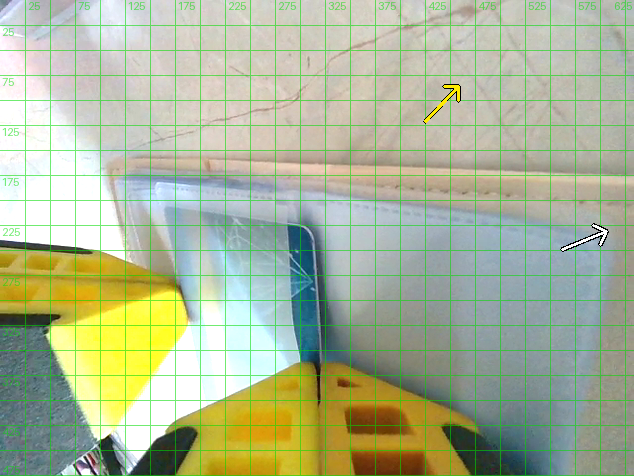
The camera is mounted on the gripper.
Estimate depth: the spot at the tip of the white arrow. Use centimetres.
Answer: 5.4
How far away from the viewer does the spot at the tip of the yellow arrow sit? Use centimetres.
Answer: 6.0
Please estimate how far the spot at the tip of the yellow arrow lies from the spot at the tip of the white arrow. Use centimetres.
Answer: 3.0
